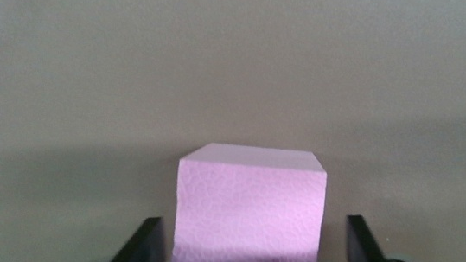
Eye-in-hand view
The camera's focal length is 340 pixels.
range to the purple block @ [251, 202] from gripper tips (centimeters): 3
